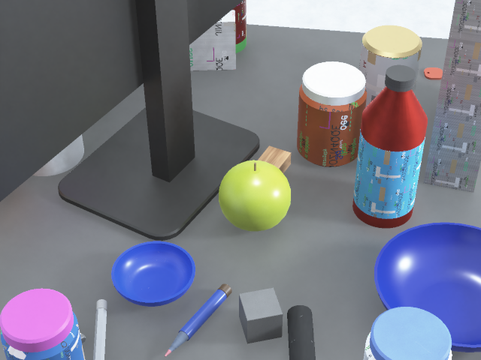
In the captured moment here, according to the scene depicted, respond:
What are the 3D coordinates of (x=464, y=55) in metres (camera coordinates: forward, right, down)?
(0.909, 0.236, -0.131)

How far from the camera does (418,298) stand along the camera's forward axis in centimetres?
89.0

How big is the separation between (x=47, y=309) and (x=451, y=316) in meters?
0.410

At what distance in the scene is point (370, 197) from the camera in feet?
3.129

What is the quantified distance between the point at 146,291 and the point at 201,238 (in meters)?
0.098

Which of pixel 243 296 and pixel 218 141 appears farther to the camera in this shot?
pixel 218 141

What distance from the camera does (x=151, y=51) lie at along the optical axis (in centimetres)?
91.0

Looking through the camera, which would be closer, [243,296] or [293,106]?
[243,296]

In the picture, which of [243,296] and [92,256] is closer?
[243,296]

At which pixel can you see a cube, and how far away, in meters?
(260, 315), 0.834 meters

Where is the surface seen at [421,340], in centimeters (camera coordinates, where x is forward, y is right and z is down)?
(71.2, 14.9, 13.2)

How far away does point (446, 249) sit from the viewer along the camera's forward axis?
36.31 inches

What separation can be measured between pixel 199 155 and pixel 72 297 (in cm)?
25.4

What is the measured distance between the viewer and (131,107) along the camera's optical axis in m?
1.154

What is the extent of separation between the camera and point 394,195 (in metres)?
0.943

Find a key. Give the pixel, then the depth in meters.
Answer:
(433, 73), 1.205 meters

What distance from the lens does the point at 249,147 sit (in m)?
1.072

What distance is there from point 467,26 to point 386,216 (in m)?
0.223

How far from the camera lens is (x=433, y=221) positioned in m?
0.983
